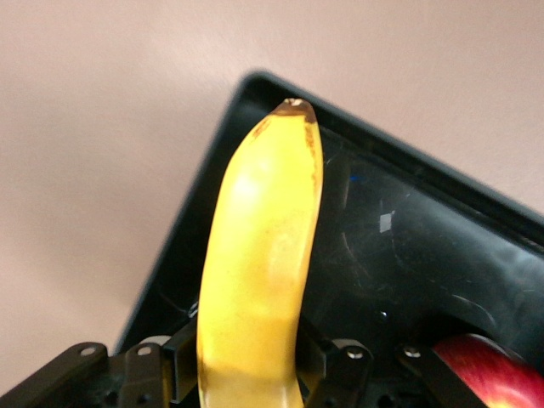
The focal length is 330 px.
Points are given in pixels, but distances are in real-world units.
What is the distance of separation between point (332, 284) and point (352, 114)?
14.3 centimetres

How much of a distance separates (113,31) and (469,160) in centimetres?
33.5

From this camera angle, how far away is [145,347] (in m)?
0.112

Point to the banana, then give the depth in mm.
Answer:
(259,281), 103 mm

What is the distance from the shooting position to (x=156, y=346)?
11.2cm

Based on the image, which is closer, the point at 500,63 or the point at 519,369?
the point at 519,369

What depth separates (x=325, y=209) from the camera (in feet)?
0.912

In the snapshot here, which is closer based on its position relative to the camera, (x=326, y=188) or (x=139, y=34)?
(x=326, y=188)

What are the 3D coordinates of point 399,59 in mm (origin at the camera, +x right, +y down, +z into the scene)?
(95, -112, 249)

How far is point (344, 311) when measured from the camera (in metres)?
0.284

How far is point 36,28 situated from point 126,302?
297 mm

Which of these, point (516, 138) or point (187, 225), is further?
point (187, 225)

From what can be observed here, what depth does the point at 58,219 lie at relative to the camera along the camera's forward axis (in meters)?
0.359

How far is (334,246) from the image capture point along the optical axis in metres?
0.279

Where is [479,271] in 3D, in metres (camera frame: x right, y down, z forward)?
(0.158, 0.049, 0.252)

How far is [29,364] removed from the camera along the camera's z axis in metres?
0.400

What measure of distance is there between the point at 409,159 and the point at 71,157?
1.083 ft

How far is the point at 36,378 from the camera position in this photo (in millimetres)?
93
